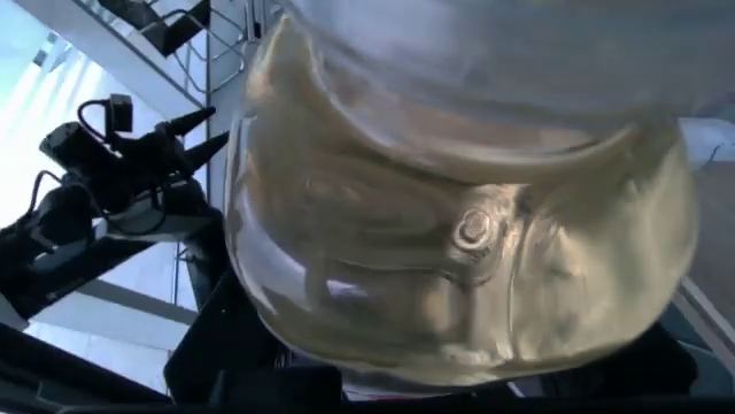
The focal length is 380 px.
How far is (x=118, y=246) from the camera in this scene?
50.7 cm

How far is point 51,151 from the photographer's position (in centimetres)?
43.4

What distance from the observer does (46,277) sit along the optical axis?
483 mm

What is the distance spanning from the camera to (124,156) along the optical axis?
0.48 m

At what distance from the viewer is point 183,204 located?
514mm

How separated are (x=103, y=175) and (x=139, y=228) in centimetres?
8.0

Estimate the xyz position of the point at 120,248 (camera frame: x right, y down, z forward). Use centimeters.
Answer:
(-33.9, 6.4, 50.9)

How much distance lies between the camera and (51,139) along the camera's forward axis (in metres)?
0.44

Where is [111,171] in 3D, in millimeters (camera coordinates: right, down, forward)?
(-327, -39, 475)

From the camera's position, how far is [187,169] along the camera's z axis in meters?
0.51

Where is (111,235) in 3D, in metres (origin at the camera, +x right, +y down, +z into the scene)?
(-0.341, 0.044, 0.495)

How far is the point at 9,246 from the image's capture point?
1.526 ft

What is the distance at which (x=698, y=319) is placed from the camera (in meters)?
0.41
